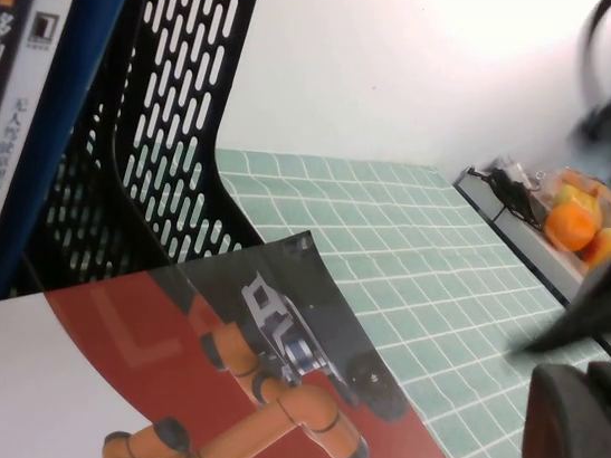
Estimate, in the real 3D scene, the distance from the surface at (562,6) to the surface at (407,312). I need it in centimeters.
60.1

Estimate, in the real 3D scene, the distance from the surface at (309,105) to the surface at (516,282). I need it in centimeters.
43.7

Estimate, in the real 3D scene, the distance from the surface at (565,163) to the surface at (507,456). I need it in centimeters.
107.2

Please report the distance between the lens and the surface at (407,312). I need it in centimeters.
78.1

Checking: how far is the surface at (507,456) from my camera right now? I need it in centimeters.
67.7

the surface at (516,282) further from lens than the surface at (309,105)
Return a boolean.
true

